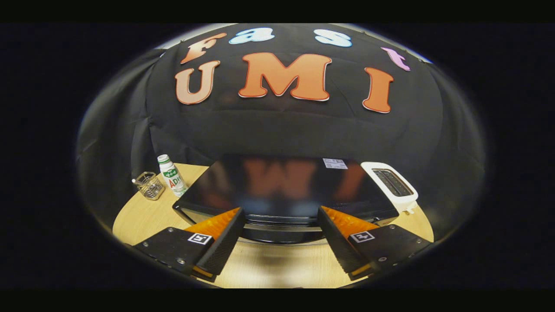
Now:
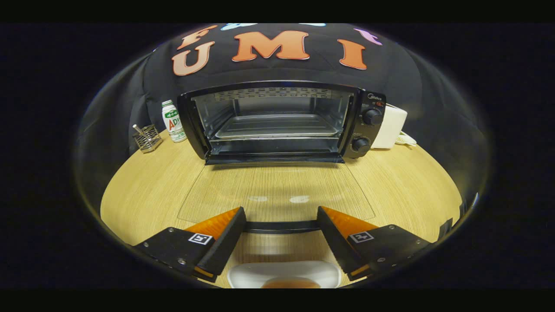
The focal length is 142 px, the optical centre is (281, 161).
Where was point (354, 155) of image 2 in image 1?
hidden
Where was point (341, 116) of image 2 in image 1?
hidden
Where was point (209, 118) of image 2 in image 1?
hidden
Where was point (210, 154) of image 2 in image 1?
hidden
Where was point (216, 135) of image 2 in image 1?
hidden
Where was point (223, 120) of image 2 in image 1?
hidden
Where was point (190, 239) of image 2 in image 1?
on the gripper
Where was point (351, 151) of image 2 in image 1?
hidden
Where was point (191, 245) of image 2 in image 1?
on the gripper
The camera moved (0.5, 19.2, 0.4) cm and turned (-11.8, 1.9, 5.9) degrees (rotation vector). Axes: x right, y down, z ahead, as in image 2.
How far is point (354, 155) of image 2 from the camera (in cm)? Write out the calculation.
Match in image 1: hidden, so can't triangulate
Depth: about 25.8 cm
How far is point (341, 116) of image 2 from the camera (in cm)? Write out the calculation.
Match in image 1: hidden, so can't triangulate
Depth: about 21.6 cm
